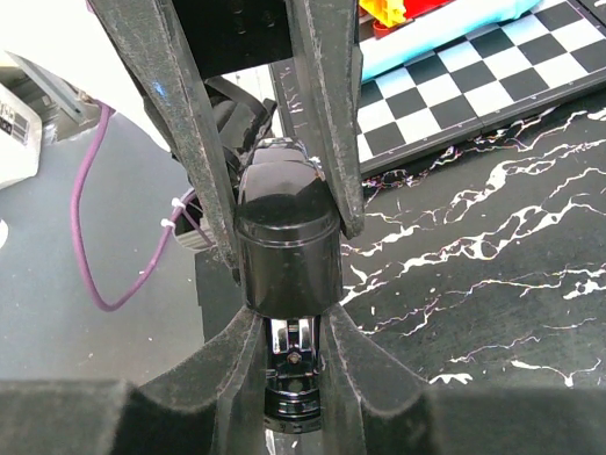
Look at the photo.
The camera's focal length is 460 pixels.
(1) Which is closer to where the photo was taken from, the stapler at pixel 288,236 or the point at 125,332?
Solution: the stapler at pixel 288,236
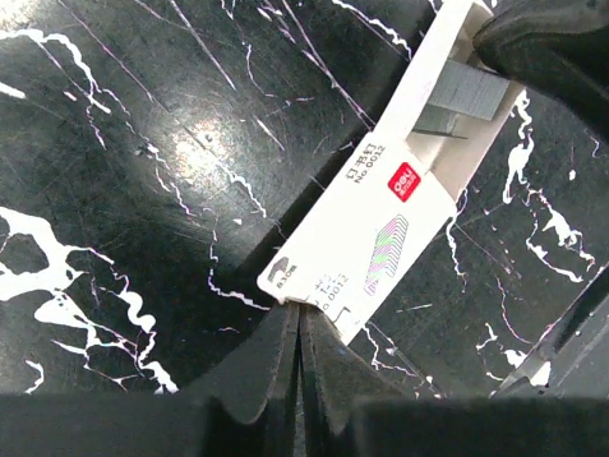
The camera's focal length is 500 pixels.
(2) Which is closer to where the photo was taken from, the point at 272,298 or the point at 601,151?
Solution: the point at 272,298
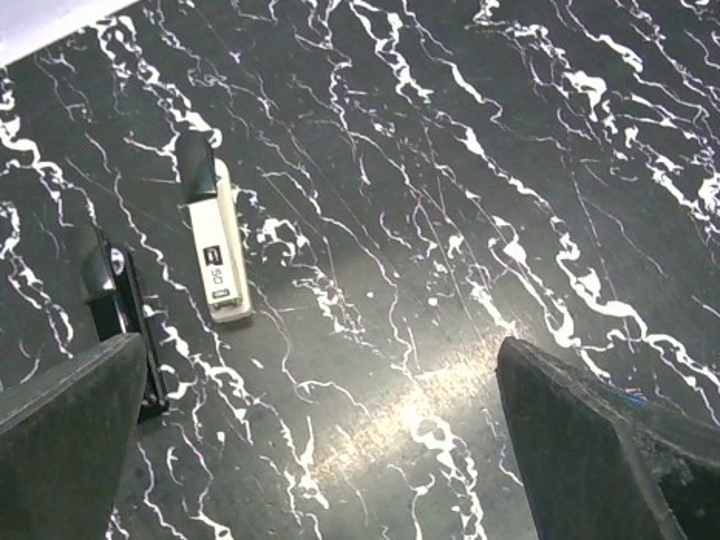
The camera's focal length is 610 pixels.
(3) Which is closer to where the photo was taken from, the stapler at pixel 124,310 or the point at 590,85?
Solution: the stapler at pixel 124,310
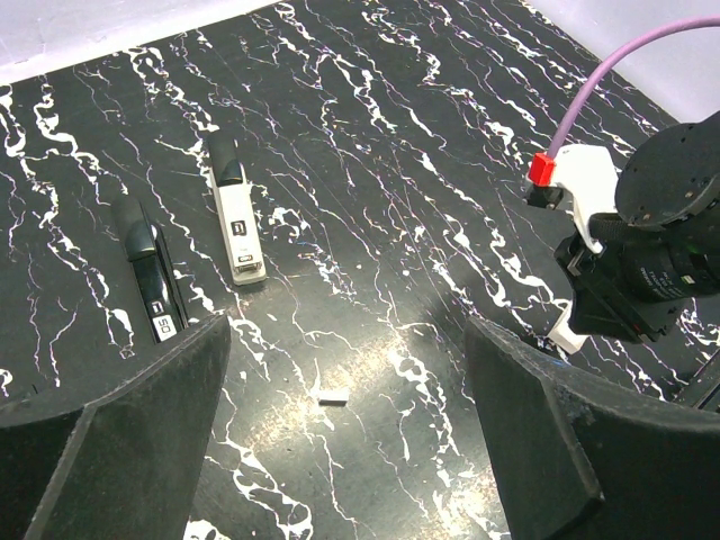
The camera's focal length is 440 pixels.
(4) Which is closer to where the photo was taken from, the table at pixel 450,113 or the stapler at pixel 234,225?
Solution: the stapler
